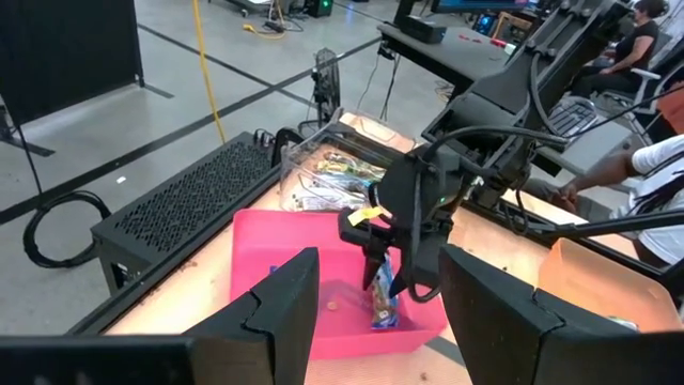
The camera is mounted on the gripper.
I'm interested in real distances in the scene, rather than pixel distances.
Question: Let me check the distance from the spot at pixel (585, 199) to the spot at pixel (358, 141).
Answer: 115.6cm

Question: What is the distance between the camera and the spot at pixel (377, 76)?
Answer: 349.9cm

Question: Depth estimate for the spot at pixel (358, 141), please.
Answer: 77.8cm

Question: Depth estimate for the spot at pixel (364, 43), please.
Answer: 422.2cm

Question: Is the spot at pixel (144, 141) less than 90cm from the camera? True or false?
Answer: false

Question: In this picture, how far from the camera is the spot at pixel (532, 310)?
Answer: 6.4cm

